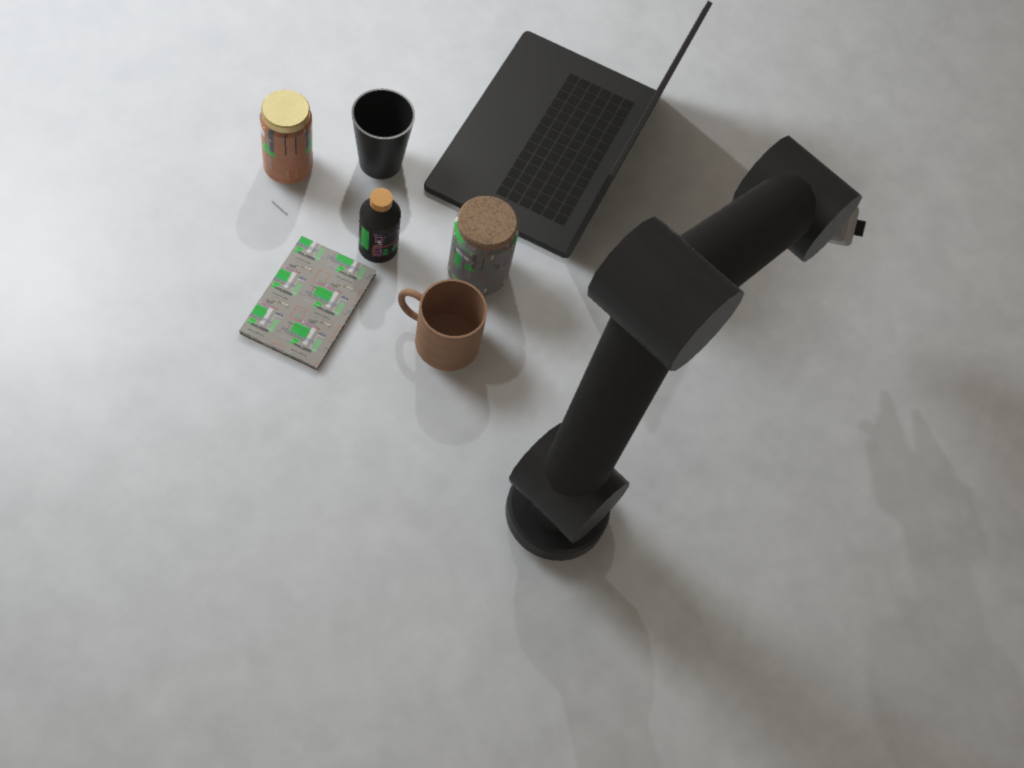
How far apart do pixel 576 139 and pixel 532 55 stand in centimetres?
17.0

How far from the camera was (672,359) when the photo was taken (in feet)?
3.977

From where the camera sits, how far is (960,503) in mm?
1783

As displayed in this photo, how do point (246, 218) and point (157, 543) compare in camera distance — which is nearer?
point (157, 543)

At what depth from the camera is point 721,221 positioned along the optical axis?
4.360ft

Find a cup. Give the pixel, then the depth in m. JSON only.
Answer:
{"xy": [382, 121], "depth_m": 1.885}

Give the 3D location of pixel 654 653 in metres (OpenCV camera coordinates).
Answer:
(0.179, 0.339, 1.632)

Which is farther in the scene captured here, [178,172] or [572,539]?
[178,172]

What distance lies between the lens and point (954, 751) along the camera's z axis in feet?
5.330

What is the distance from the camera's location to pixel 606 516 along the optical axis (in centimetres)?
167.0

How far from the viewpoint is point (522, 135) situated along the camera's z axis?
1957mm

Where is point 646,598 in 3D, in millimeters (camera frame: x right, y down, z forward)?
(172, 275, 1664)

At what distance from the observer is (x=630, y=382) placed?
131.9 cm

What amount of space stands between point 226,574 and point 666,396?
0.638 metres

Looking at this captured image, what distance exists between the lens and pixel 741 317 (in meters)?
1.874

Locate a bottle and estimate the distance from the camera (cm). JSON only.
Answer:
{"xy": [379, 227], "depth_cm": 176.1}

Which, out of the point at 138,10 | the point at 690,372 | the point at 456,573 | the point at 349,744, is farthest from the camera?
the point at 138,10

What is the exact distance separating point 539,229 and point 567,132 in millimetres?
184

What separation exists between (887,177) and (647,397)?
0.872 m
